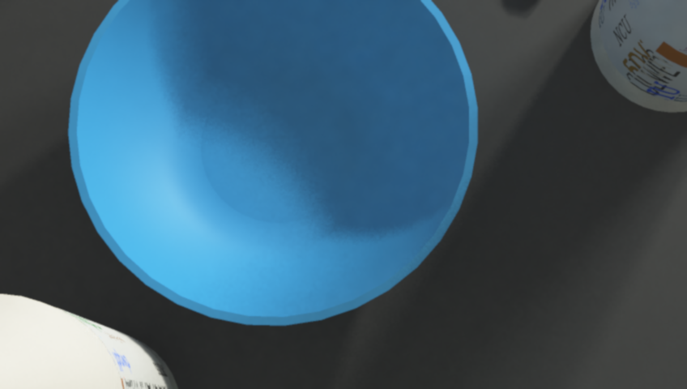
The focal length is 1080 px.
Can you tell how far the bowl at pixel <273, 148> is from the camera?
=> 0.42 m
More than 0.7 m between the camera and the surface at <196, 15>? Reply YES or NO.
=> NO
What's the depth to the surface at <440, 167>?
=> 0.40 m
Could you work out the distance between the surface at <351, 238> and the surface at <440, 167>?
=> 0.04 m
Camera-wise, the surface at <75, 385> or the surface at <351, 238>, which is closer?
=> the surface at <75, 385>
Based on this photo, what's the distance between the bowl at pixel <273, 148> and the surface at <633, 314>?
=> 0.15 m
